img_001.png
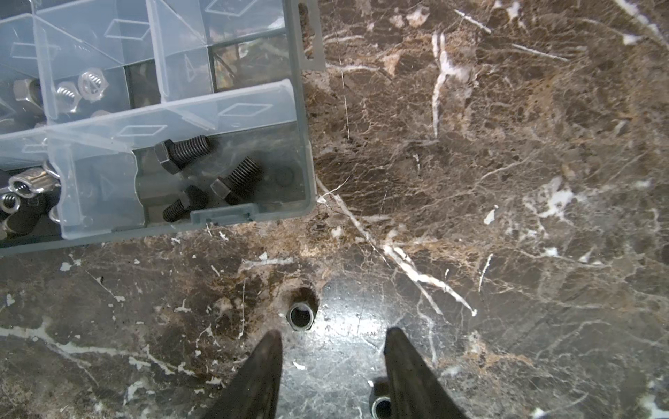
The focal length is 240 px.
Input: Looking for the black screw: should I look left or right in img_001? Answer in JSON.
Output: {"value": "left"}
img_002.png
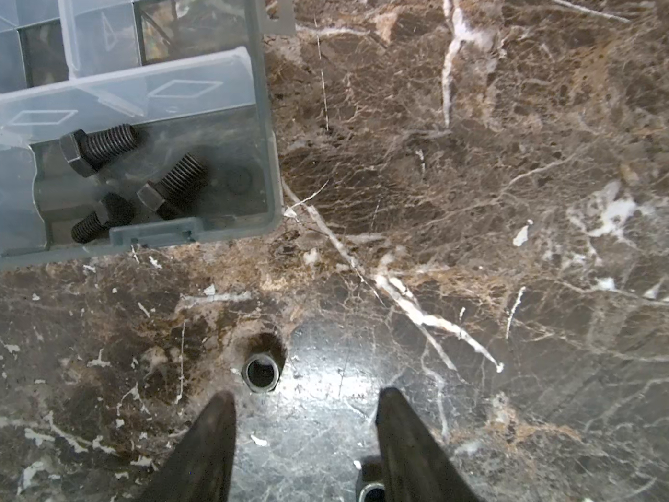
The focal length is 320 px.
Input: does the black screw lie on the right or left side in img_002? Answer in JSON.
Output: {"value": "left"}
